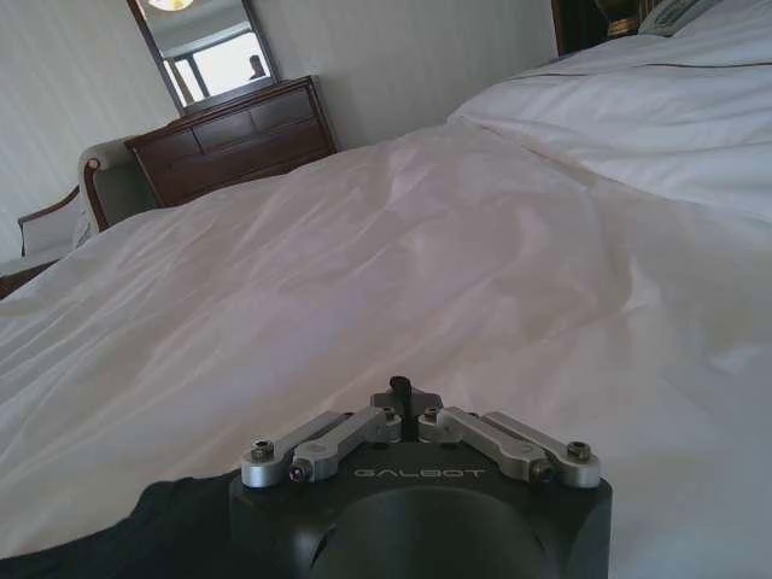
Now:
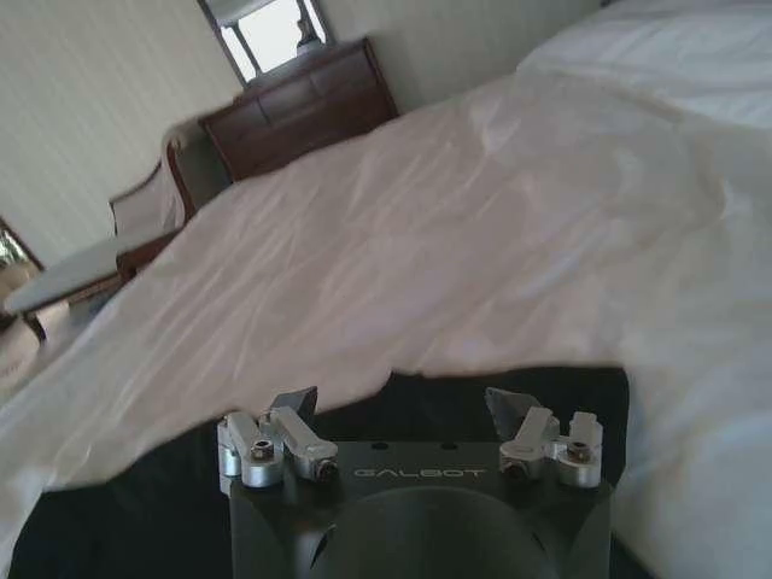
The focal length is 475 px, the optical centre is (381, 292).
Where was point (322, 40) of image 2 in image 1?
[268, 75]
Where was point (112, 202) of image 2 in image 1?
[22, 221]
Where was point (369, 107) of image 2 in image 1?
[309, 147]
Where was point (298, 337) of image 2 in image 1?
[91, 424]
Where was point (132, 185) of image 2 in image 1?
[47, 204]
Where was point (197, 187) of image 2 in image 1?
[117, 212]
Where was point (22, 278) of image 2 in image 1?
out of view
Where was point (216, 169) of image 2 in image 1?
[142, 195]
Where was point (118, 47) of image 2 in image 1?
[44, 58]
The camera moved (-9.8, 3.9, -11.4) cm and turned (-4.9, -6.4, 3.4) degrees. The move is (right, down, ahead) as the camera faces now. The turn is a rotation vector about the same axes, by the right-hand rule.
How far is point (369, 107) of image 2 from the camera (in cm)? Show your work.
Match in image 1: (309, 147)
Lens distortion: small
Without the rotation = (309, 147) rotated by (4.9, 6.4, -3.4) degrees = (351, 106)
Disparity in x = 351 − 369 = -18 px
Pixels from centre = 351 − 381 = -30 px
Depth = (focal length × move right − pixels from centre × move ahead) / disparity = (475 × (-9.8) − (-30) × (-11.4)) / (-18) = (-4655 − 342) / (-18) = -4997 / (-18) = 277.6 cm
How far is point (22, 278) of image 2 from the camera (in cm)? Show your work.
Match in image 1: out of view, so can't triangulate
Depth by eye ≈ 438.3 cm
